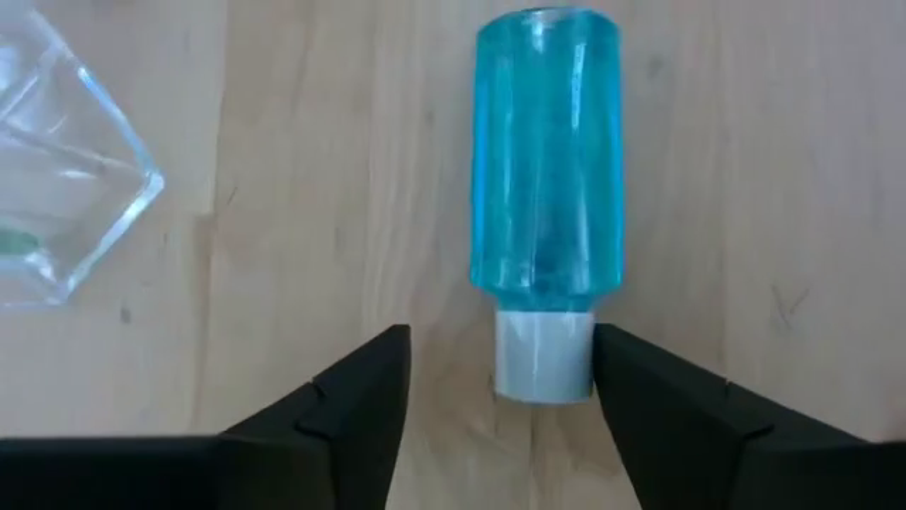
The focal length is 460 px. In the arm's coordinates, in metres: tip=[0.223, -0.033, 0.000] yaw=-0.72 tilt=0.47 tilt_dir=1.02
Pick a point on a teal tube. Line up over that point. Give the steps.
Teal tube: at (547, 169)
Going straight down, the gripper lands at: (499, 339)
Offset right in the image ≈ 0.009 m
Offset up in the image ≈ 0.036 m
Image right, in the arm's axes = (cos(yaw), sin(yaw)) = (cos(-0.72), sin(-0.72)) = (0.752, -0.659)
Image up, in the arm's axes = (-sin(yaw), cos(yaw)) = (0.659, 0.752)
Move = offset right × image right + offset up × image up = 0.009 × (0.752, -0.659) + 0.036 × (0.659, 0.752) = (0.030, 0.021) m
Goal = tip + move = (0.223, -0.033) + (0.030, 0.021) = (0.253, -0.012) m
Length of the move = √(0.030² + 0.021²) = 0.037 m
Lined up to begin with (within 0.02 m)? 0.037 ≥ 0.02, so no
